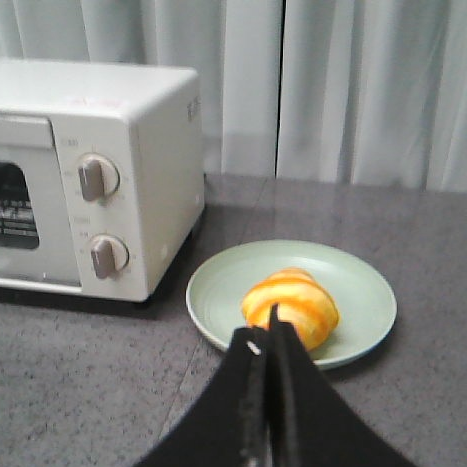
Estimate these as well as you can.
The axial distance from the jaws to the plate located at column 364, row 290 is 35cm.
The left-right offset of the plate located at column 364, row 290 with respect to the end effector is 10cm to the right.
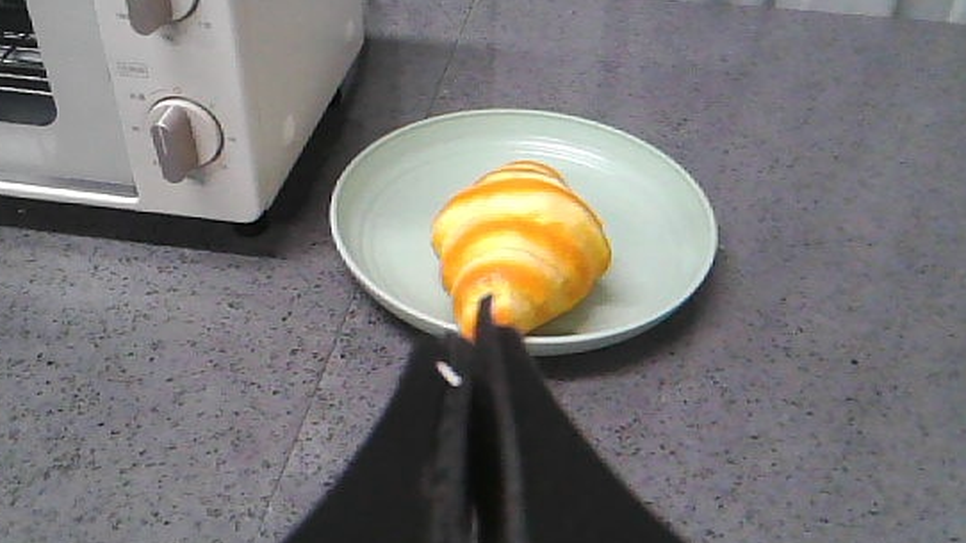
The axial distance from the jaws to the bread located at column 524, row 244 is 24cm.
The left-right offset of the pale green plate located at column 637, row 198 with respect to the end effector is 10cm to the right.
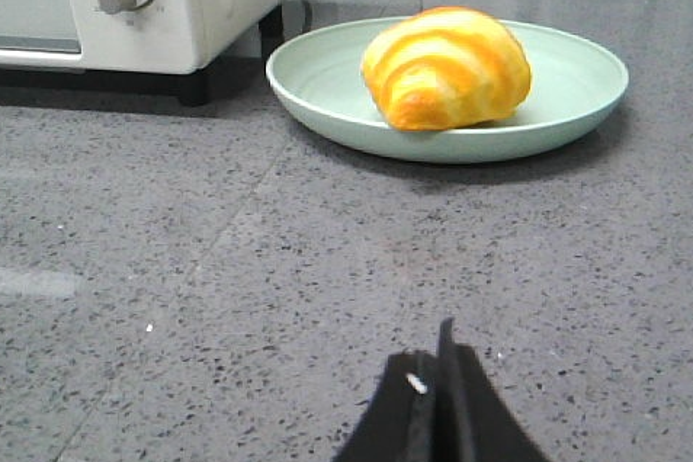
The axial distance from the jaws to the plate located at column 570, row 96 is 31cm.
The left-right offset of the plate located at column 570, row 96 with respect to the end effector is 8cm to the right.
